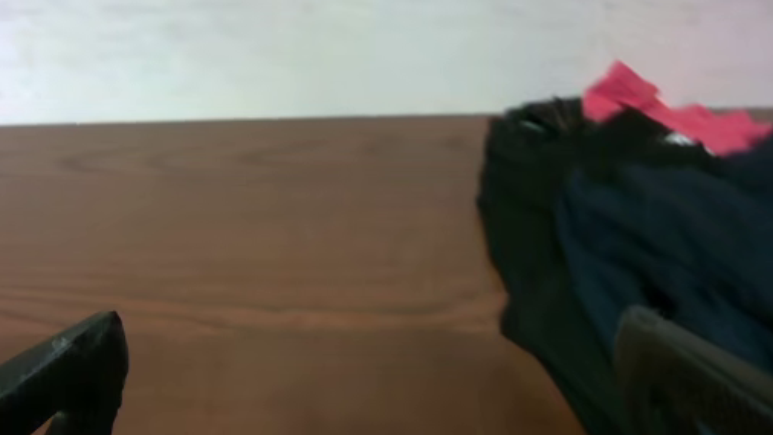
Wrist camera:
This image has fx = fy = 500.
(1) The clothes at (737, 232): how far in front of the fingers, along the direction the hand points? Tell me briefly.
Solution: I'd say 23.0 centimeters.
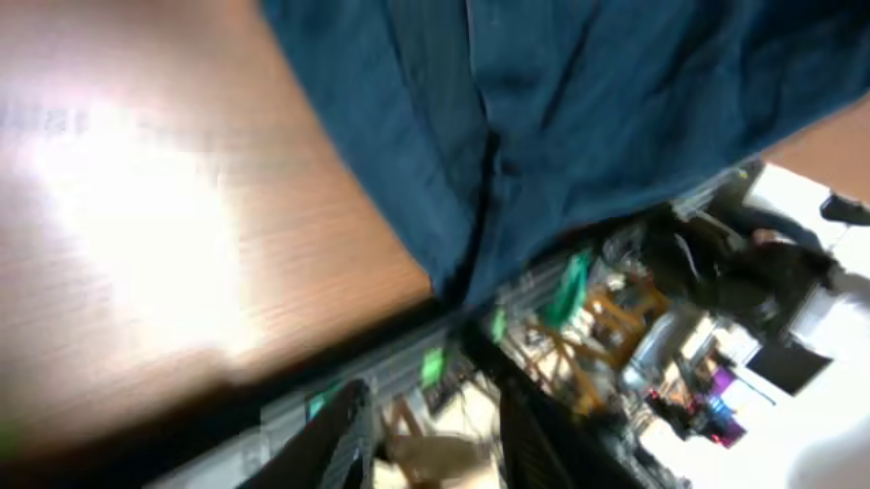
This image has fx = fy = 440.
(2) The navy trousers at (571, 109): how far in front of the fingers, along the direction the hand points? Tell me briefly.
Solution: I'd say 20.8 centimeters.
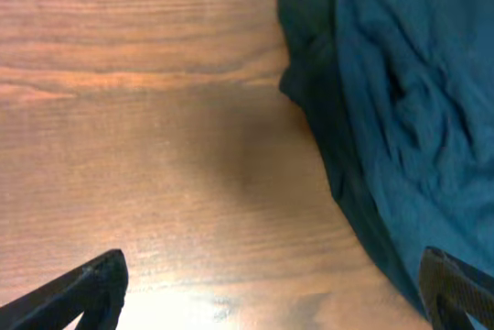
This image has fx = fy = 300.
(3) The blue fabric at (456, 119): how far in front of the fingers, along the direction the hand points? Tell me briefly.
Solution: I'd say 16.7 centimeters.
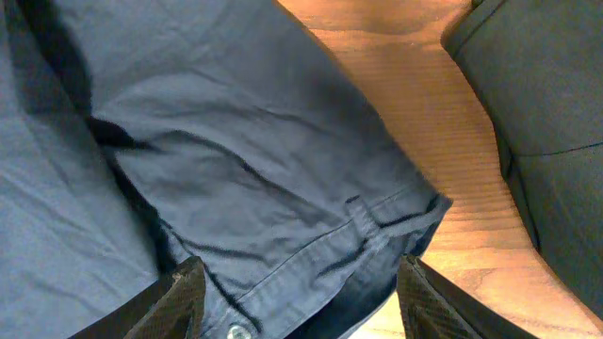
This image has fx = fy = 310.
(4) The waistband at (358, 234): how far in front of the fingers, along the direction the hand points? Tell me briefly.
Solution: I'd say 11.5 centimeters.
